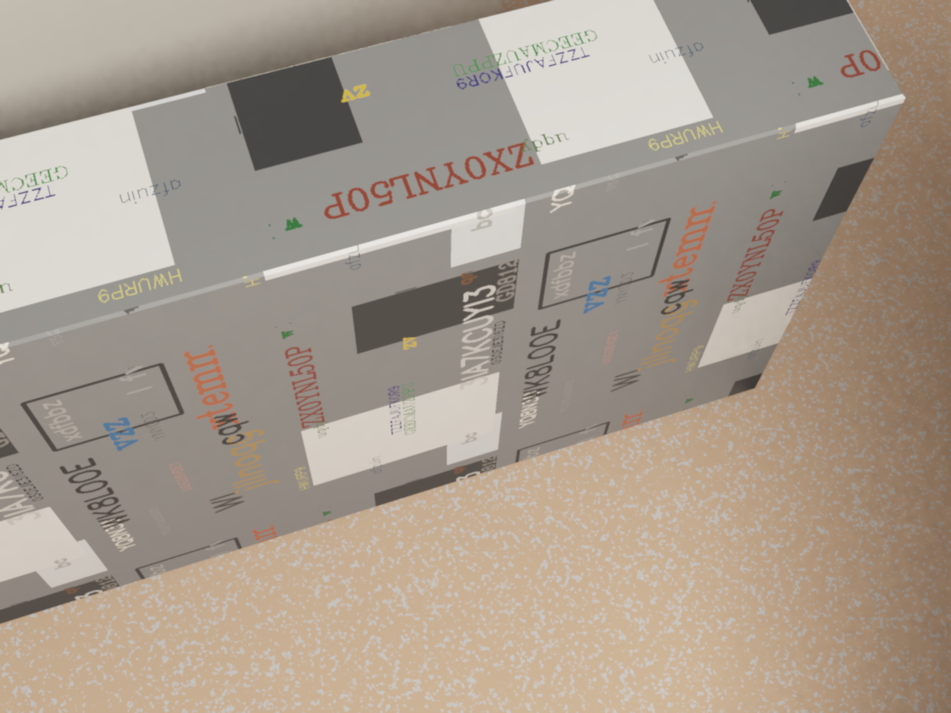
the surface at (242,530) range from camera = 0.441 m
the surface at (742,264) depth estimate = 0.387 m
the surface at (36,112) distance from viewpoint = 0.428 m
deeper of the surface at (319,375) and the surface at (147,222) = the surface at (319,375)
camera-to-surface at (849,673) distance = 0.443 m
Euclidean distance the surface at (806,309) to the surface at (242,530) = 0.226 m
